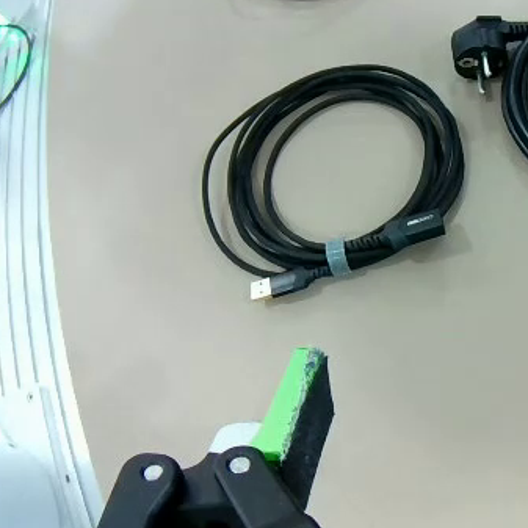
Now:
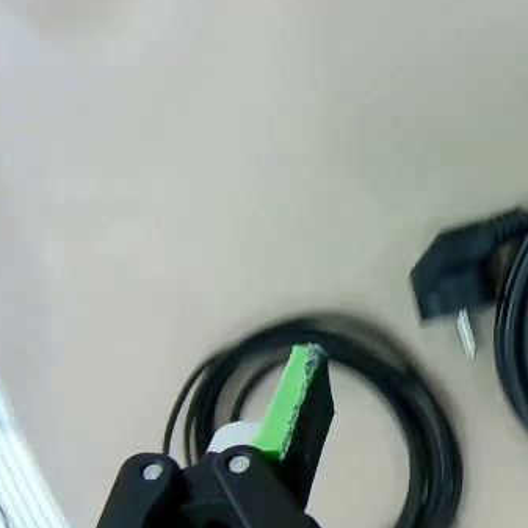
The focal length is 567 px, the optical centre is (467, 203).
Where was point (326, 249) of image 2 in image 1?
[390, 43]
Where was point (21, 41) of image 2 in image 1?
out of view
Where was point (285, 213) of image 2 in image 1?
[366, 24]
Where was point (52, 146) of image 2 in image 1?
out of view
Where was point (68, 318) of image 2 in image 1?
[149, 87]
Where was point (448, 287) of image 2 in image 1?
[480, 35]
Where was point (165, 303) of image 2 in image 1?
[249, 71]
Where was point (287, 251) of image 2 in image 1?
[361, 43]
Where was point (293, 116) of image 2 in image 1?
out of view
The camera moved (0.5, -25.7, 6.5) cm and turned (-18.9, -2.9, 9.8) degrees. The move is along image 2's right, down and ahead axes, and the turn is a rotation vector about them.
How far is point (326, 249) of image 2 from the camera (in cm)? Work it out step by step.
Same point in image 1: (390, 43)
Lens distortion: too large to triangulate
Estimated depth ≈ 28.4 cm
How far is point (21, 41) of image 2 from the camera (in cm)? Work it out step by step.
Same point in image 1: out of view, so can't triangulate
Estimated depth ≈ 35.3 cm
